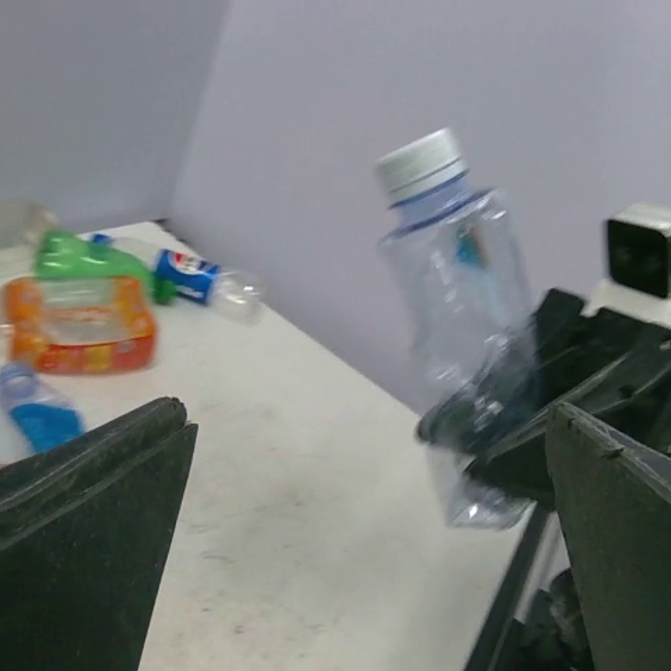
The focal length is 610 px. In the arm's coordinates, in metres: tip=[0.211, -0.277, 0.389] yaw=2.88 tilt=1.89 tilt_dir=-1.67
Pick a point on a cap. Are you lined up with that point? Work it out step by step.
Cap: at (424, 164)
Going straight down, the gripper lands: below the picture
Gap right in the picture ≈ 0.003 m
Gap up in the picture ≈ 0.110 m
Picture right, in the arm's axes = (cos(yaw), sin(yaw)) = (cos(2.88), sin(2.88)) = (-0.966, 0.259)
Picture up, in the arm's axes = (-sin(yaw), cos(yaw)) = (-0.259, -0.966)
Move = gap right × picture right + gap up × picture up = 0.003 × (-0.966, 0.259) + 0.110 × (-0.259, -0.966) = (-0.031, -0.105) m
Goal = tip + move = (0.211, -0.277) + (-0.031, -0.105) = (0.180, -0.382) m
Length of the move = √((-0.031)² + (-0.105)²) = 0.109 m
Lined up (within 0.02 m)? 0.109 ≥ 0.02, so no
